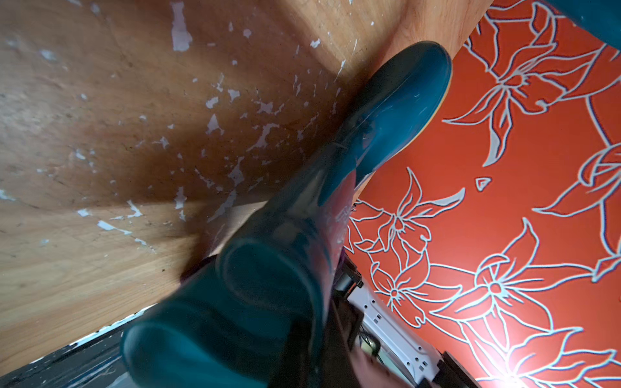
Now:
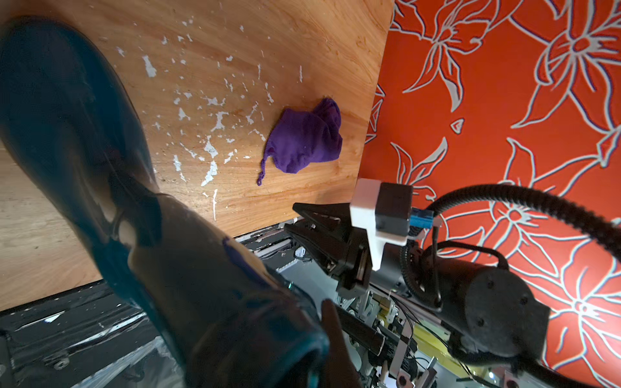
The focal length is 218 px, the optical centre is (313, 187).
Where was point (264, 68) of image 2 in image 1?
[346, 67]
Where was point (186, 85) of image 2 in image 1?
[236, 78]
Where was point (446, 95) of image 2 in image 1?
[486, 146]
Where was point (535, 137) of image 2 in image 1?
[549, 229]
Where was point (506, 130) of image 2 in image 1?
[526, 210]
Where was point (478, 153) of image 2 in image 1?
[489, 219]
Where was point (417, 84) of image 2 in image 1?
[461, 119]
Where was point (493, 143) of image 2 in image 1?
[508, 215]
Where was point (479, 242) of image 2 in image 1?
[452, 297]
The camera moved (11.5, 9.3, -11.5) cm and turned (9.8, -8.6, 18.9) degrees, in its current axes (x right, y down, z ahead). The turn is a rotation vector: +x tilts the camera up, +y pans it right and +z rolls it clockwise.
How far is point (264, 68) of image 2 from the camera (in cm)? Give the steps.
Same point in image 1: (346, 67)
Lens distortion: small, but non-square pixels can throw off triangulation
Depth by eye ≈ 35.2 cm
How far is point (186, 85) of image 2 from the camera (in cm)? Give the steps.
Same point in image 1: (236, 78)
Lens distortion: small, but non-square pixels can throw off triangulation
Depth by eye ≈ 26.9 cm
